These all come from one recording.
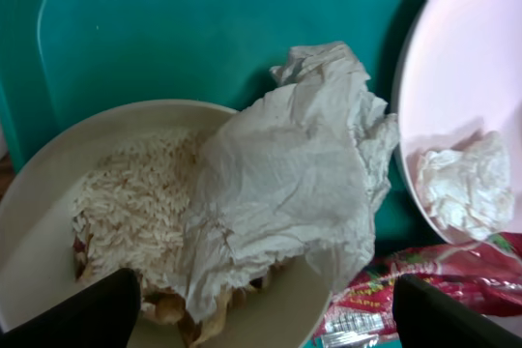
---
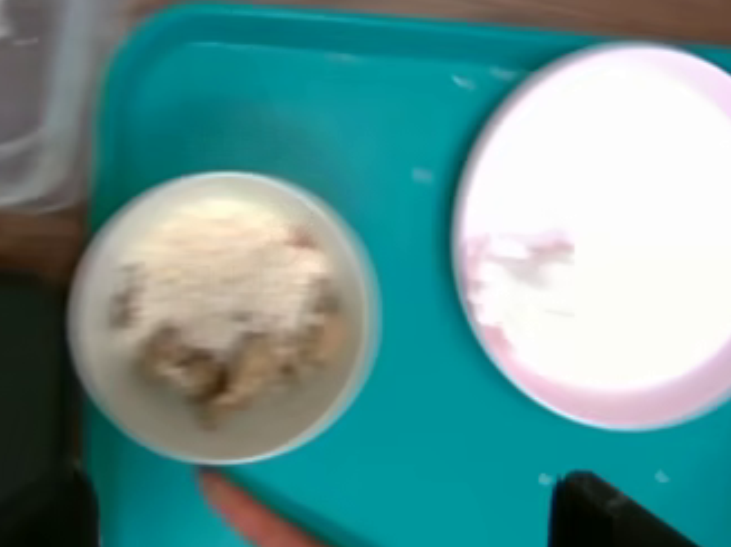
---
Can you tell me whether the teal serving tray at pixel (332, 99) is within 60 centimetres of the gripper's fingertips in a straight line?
Yes.
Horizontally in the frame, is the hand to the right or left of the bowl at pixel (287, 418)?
Right.
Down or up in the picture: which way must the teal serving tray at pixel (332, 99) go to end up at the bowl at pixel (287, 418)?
Down.
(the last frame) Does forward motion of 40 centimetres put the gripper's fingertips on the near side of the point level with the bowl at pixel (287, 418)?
No.
